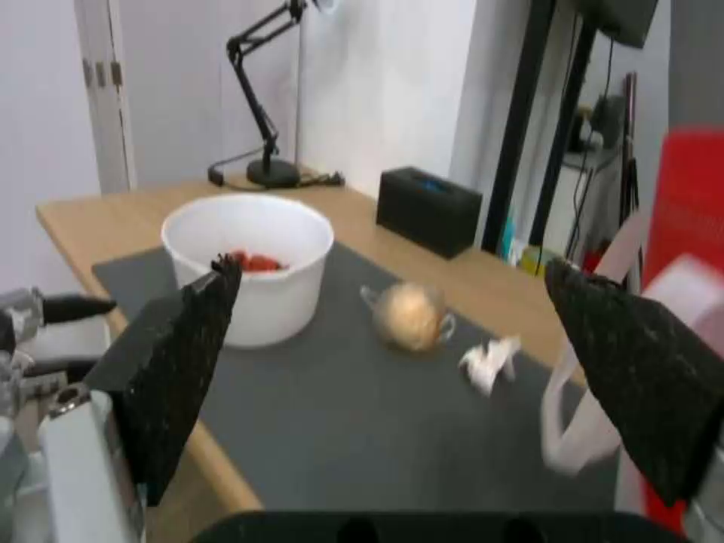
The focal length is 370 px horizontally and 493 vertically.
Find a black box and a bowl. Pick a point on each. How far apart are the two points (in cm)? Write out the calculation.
Black box: at (428, 210), depth ≈ 79.6 cm
Bowl: at (275, 306), depth ≈ 45.0 cm
Offset across the image ≈ 28.4 cm
Depth offset = 79.6 − 45.0 = 34.6 cm
Straight-line distance = √(offset across the image² + depth offset²) = √(28.4² + 34.6²) = 44.8 cm
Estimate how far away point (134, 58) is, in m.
1.05
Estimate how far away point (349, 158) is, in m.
1.11
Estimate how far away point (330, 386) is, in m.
0.43
